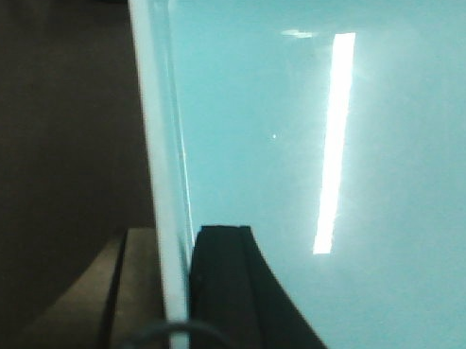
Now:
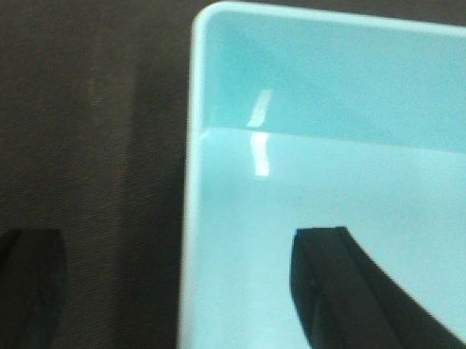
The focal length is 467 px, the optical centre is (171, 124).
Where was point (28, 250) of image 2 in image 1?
on the gripper
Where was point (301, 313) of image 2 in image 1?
on the gripper
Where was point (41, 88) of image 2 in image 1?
[135, 170]
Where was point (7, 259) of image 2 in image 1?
on the gripper
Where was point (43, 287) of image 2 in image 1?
on the gripper
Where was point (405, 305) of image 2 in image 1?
on the gripper
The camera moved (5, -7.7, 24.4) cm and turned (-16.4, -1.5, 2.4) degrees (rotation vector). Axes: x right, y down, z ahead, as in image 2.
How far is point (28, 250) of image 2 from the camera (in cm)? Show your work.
Match in image 1: it moves with the camera, so can't triangulate
Depth: about 9.8 cm
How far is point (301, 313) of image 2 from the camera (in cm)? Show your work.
Match in image 1: it moves with the camera, so can't triangulate
Depth: about 10.3 cm
